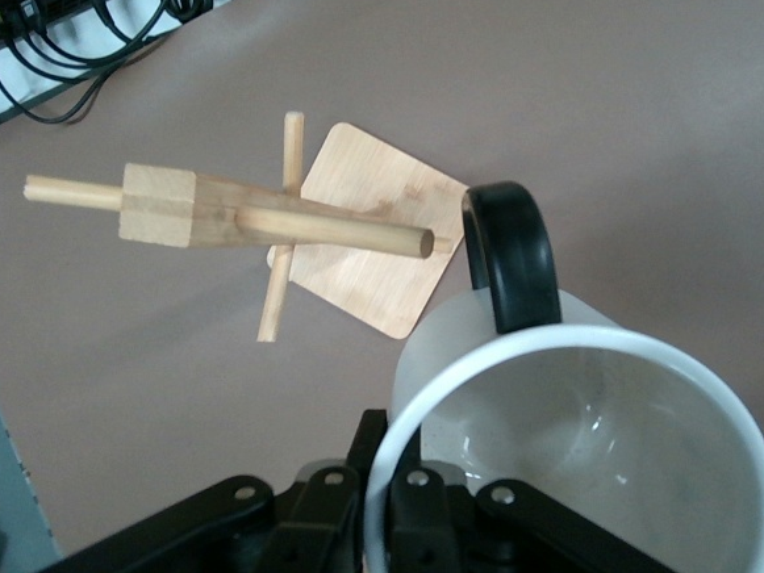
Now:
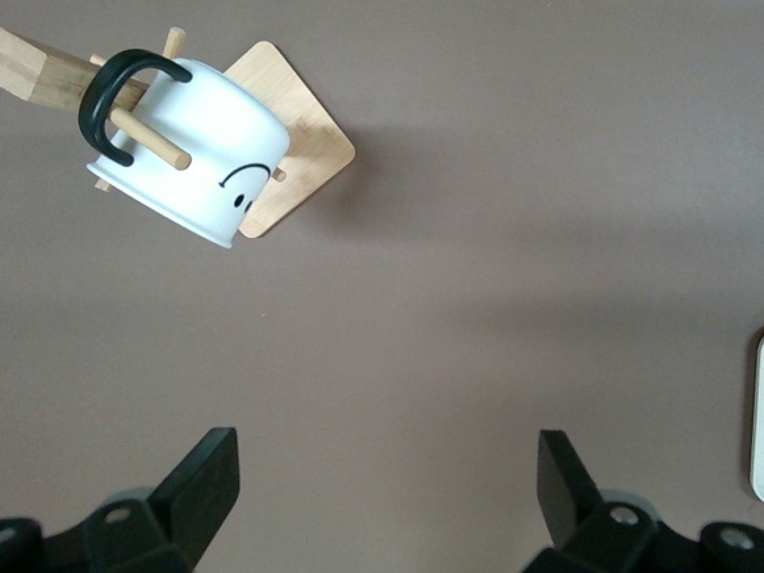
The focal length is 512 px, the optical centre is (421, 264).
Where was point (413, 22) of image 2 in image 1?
[485, 35]
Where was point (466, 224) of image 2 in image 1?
[636, 222]
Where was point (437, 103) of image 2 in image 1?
[546, 106]
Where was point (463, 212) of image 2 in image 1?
[628, 210]
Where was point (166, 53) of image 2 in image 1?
[288, 146]
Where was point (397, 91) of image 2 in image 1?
[498, 113]
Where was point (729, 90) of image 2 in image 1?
out of view
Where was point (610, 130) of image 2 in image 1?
[759, 47]
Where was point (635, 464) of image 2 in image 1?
out of view
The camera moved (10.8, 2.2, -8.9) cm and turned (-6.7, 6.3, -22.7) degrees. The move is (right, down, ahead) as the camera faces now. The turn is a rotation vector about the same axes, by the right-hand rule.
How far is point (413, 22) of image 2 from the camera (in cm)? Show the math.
Match in image 1: (485, 35)
Lens distortion: small
With the camera's turn undone = (485, 35) rotated by (6.7, -6.3, 22.7) degrees = (530, -1)
Disparity in x = 530 − 413 = 117 px
Pixels from centre = 530 − 421 = 109 px
Depth = (focal length × move right − pixels from centre × move ahead) / disparity = (512 × 10.8 − 109 × (-8.9)) / 117 = (5529.6 − (-970.1)) / 117 = 6499.7 / 117 = 55.6 cm
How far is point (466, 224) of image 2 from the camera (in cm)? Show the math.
Match in image 1: (636, 222)
Lens distortion: small
With the camera's turn undone = (636, 222) rotated by (6.7, -6.3, 22.7) degrees = (586, 239)
Disparity in x = 586 − 466 = 120 px
Pixels from centre = 586 − 421 = 165 px
Depth = (focal length × move right − pixels from centre × move ahead) / disparity = (512 × 10.8 − 165 × (-8.9)) / 120 = (5529.6 − (-1468.5)) / 120 = 6998.1 / 120 = 58.3 cm
